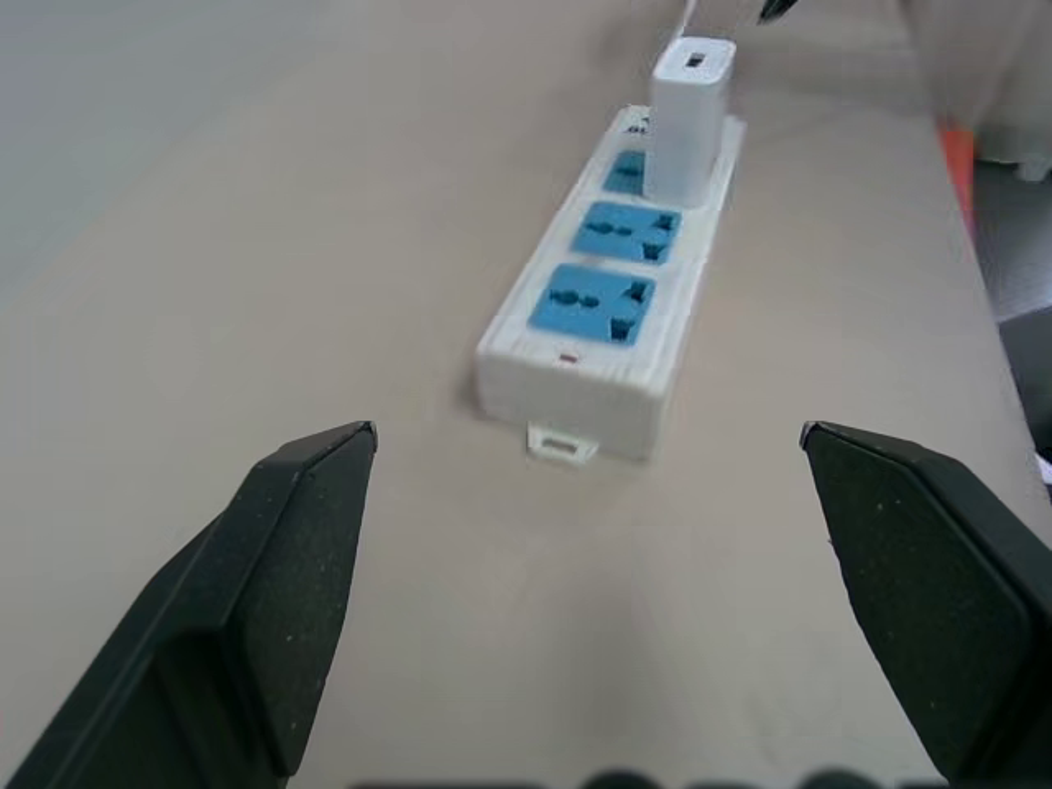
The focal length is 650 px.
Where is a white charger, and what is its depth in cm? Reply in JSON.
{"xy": [691, 104], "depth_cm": 20.5}
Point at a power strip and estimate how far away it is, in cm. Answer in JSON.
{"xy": [617, 313], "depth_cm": 19.3}
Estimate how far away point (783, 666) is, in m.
0.15
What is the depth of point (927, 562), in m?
0.07
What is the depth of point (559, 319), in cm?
19.3
